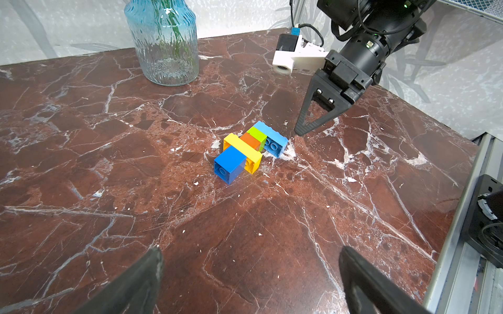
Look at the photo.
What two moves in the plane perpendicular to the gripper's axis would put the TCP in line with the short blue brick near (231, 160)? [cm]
Left by 2.8cm, down by 3.5cm.
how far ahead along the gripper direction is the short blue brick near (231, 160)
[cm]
Roughly 16.4cm.
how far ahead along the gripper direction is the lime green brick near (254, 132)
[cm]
Roughly 21.9cm.
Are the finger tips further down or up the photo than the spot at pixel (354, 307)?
Up.
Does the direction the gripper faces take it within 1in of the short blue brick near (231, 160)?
Nope.
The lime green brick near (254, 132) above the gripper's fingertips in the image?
Yep.
